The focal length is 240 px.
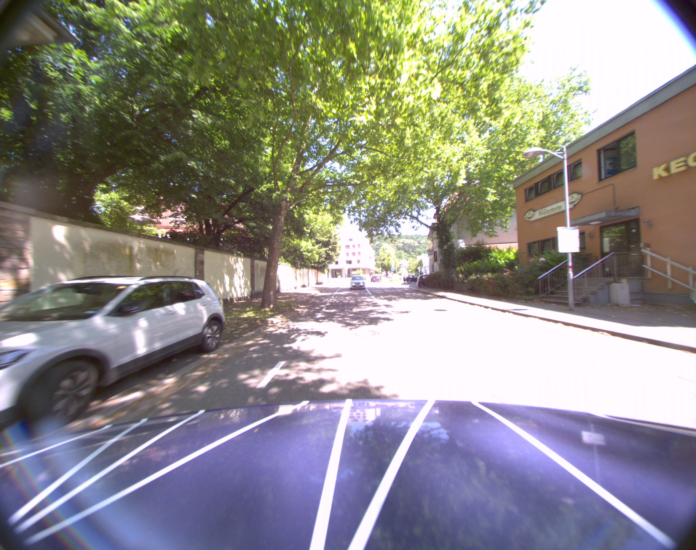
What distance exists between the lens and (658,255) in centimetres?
871

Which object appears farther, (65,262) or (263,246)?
(263,246)

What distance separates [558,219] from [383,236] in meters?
15.5

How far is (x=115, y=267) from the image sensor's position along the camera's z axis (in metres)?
7.11

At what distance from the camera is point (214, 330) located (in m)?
5.33

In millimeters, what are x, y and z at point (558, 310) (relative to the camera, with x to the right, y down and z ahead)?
(8374, 1315, 9786)

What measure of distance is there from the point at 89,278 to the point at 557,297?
16345 millimetres

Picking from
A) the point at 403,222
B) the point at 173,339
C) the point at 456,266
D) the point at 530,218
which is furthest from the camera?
the point at 403,222

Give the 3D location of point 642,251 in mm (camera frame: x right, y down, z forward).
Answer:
(10955, -987, 9124)

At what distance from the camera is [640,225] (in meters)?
9.17

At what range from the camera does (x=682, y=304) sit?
8088 millimetres

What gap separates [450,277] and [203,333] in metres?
18.4

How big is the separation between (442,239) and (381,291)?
8137mm

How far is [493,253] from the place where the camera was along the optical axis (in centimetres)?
2203

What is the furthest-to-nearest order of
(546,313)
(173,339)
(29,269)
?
1. (546,313)
2. (29,269)
3. (173,339)

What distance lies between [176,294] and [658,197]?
1503cm

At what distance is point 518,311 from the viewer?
10.1m

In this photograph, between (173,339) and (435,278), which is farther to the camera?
(435,278)

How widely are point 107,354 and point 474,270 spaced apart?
1818 centimetres

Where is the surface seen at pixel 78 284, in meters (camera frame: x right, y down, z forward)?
(-6.83, 0.16, 6.15)

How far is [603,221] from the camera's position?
9322 mm

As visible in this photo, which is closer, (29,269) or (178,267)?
(29,269)

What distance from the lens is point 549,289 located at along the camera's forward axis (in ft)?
35.3
